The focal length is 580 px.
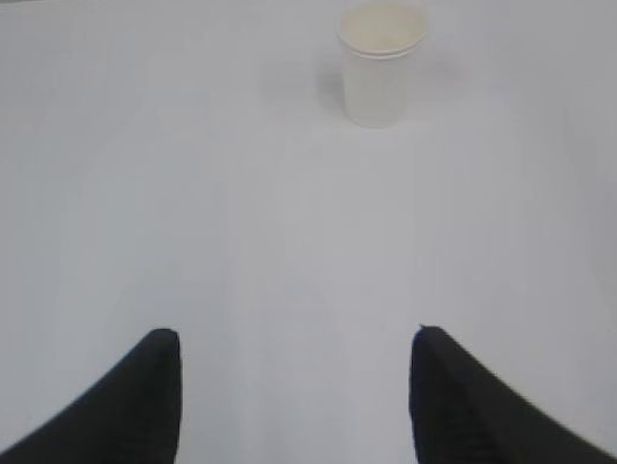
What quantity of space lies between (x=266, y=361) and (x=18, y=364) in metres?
0.162

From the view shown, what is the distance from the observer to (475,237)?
1.396ft

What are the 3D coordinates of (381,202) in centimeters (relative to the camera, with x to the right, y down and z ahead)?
(5.7, -2.3, 44.9)

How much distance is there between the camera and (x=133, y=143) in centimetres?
49.4

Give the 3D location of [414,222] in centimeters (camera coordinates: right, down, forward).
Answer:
(7.9, -0.7, 43.6)

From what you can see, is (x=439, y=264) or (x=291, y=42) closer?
(x=439, y=264)

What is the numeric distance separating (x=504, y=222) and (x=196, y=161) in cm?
24.9

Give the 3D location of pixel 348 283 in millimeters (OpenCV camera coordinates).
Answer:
(28, 36, 403)

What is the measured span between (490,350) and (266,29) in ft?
1.284

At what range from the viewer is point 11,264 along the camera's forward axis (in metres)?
0.420

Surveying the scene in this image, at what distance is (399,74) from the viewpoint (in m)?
0.458

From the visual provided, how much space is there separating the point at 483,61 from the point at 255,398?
1.250ft

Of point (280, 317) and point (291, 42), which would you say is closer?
point (280, 317)

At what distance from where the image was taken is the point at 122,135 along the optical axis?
1.643 feet

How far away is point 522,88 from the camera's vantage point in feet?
1.717

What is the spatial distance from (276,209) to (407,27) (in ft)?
0.595

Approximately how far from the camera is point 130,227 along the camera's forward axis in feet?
1.440

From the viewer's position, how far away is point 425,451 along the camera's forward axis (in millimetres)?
106

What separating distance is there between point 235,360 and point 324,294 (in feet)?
0.247

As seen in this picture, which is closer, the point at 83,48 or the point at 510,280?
the point at 510,280

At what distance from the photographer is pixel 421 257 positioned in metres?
0.416
